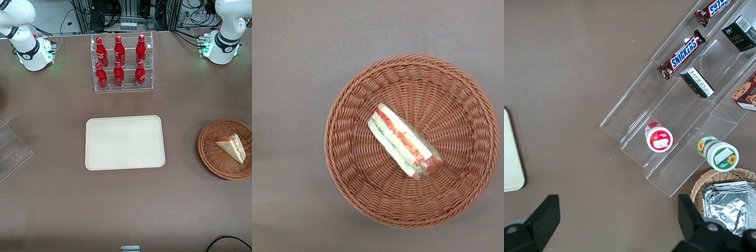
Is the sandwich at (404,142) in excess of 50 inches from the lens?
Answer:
Nope
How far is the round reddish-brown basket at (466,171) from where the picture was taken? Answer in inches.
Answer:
23.1 inches
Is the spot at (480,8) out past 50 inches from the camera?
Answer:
Nope
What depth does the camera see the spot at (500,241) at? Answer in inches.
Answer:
24.1 inches
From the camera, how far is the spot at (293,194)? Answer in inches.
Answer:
25.4 inches
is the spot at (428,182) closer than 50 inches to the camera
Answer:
Yep
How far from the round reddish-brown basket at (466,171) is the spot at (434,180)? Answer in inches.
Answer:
2.4 inches
